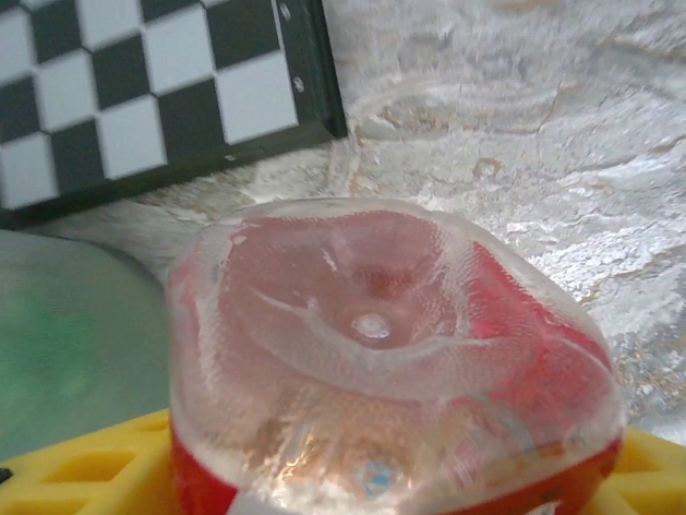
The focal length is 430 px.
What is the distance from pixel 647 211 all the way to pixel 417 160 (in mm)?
121

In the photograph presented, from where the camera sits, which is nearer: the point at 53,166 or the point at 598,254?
the point at 598,254

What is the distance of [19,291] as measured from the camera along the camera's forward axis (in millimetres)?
186

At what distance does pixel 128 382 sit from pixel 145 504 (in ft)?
0.568

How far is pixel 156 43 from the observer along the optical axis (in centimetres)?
24.1

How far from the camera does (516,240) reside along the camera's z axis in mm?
231

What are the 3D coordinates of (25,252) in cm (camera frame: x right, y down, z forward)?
(-15.9, -0.2, 21.1)

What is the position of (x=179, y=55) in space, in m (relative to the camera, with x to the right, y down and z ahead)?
(-0.092, -0.113, 0.237)

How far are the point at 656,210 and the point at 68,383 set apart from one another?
29.1 centimetres

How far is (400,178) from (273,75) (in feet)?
0.292

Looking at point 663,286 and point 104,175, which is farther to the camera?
point 104,175

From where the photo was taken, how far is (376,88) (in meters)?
0.250

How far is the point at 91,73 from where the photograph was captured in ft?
0.826

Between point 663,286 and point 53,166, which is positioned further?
point 53,166

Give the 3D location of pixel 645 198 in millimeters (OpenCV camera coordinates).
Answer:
(154, -30, 216)

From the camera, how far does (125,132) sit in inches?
9.68

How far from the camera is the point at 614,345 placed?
0.219 metres

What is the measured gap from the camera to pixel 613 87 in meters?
0.219

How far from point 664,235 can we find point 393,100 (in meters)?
0.159

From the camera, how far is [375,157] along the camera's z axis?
250mm

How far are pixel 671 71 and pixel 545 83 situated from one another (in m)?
0.058
